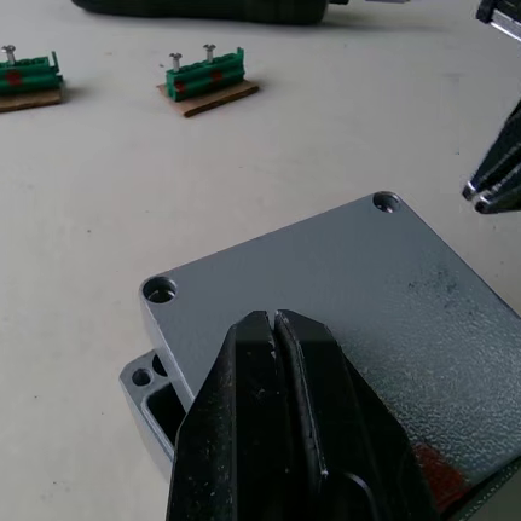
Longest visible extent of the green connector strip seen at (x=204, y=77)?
4.5 cm.
